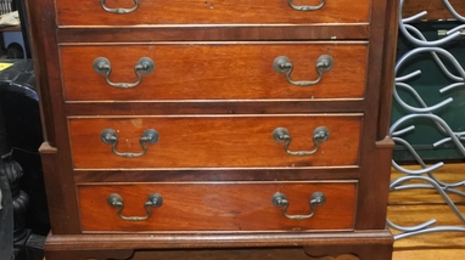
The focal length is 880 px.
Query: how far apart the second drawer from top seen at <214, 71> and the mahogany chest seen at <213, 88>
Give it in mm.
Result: About 27mm.
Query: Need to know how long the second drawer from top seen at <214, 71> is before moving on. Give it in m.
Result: It comes to about 0.457m.
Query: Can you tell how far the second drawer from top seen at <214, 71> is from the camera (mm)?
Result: The camera is 1340mm from the second drawer from top seen at <214, 71>.
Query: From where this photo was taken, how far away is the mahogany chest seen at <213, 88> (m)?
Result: 1.349m.
